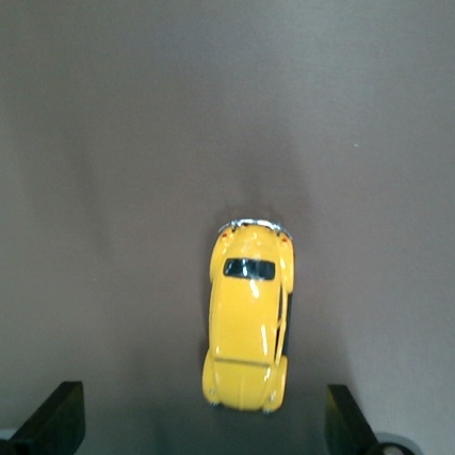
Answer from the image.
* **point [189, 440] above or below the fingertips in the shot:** below
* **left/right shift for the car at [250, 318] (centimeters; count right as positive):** 1.9
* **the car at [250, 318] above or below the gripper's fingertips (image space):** above
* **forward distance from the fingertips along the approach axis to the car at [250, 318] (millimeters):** 46
